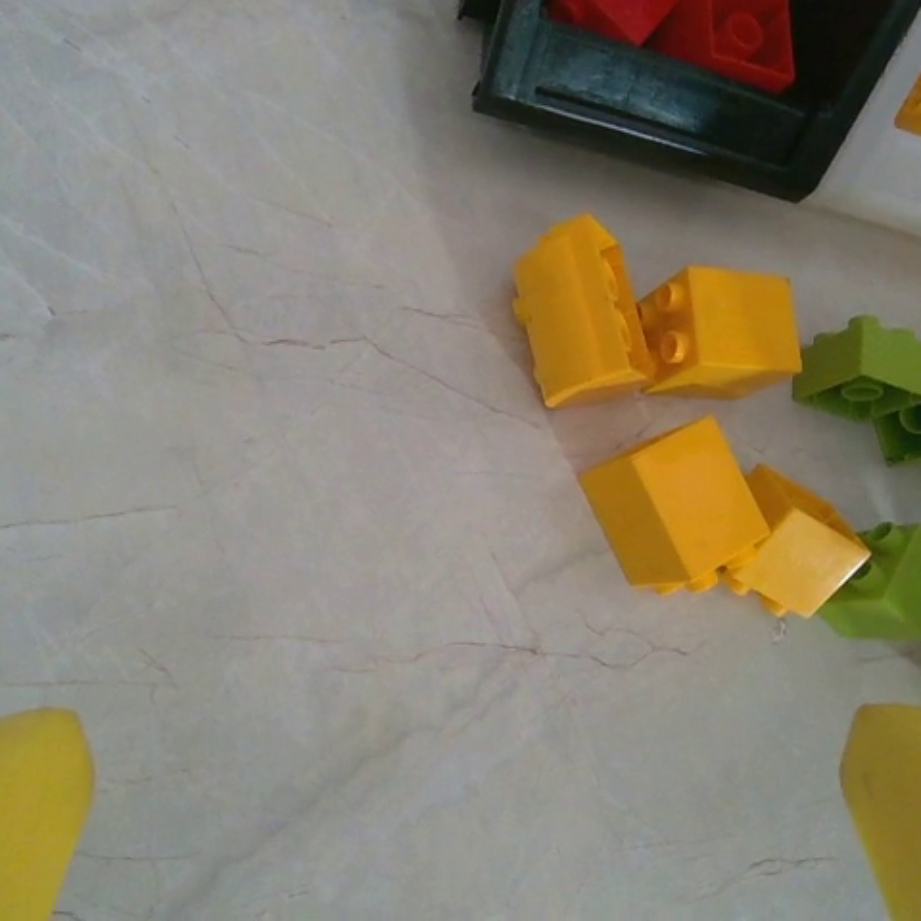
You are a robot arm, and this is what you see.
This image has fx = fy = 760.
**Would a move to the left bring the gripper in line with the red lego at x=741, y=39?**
No

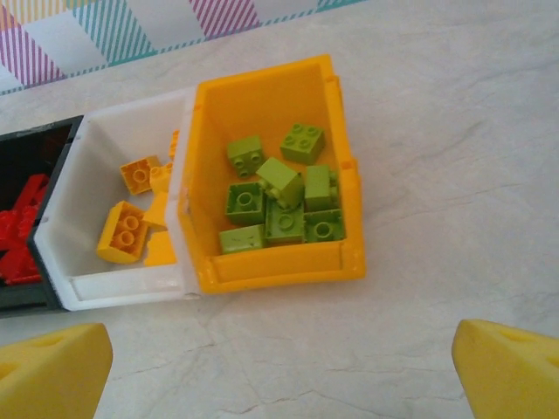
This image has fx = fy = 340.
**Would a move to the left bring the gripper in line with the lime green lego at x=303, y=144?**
No

